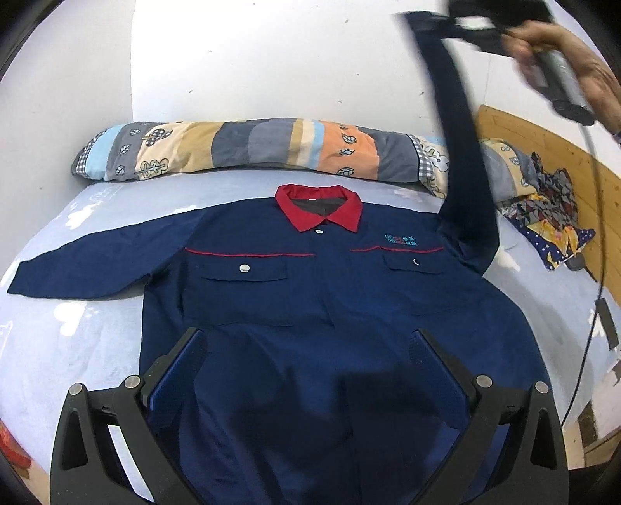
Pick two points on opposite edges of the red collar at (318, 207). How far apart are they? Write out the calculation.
True size: about 16.5 cm
Edge pixels: (280, 207), (361, 208)
Size in the image = sqrt((361 - 280)^2 + (208 - 207)^2) = 81 px
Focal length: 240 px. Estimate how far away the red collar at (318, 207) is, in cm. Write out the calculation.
Depth = focal length * true size / size in the image = 240 * 16.5 / 81 = 48.9 cm
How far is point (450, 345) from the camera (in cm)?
26.3
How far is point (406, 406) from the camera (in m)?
0.203
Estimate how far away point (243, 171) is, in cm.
64.4
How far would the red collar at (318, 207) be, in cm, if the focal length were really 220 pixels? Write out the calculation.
Depth = focal length * true size / size in the image = 220 * 16.5 / 81 = 44.8 cm
